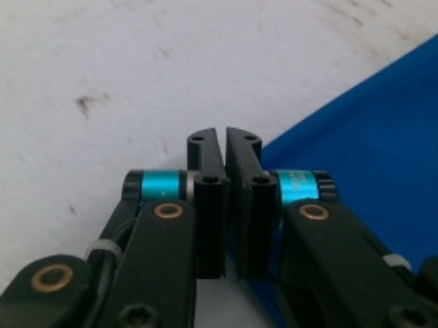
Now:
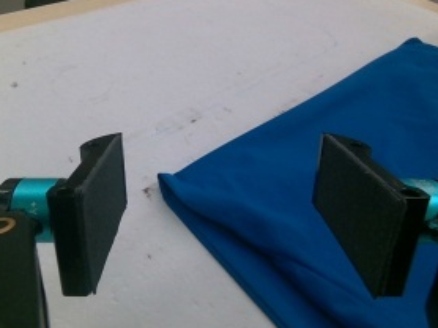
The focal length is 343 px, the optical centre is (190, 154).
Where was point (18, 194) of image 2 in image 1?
on the gripper
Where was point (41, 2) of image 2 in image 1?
out of view
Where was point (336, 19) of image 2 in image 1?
out of view
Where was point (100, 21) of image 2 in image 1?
out of view
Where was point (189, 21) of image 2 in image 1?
out of view
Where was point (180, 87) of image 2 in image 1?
out of view
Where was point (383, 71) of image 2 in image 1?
out of view
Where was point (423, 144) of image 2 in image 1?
out of view
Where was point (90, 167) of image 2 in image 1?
on the gripper
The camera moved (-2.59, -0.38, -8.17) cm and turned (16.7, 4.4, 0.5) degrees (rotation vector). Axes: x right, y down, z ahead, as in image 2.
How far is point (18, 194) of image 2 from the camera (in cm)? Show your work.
In image 1: it moves with the camera, so can't triangulate
Depth by eye ~ 8.2 cm
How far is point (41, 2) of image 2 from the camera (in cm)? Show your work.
In image 1: out of view, so can't triangulate
Depth by eye ~ 89.4 cm
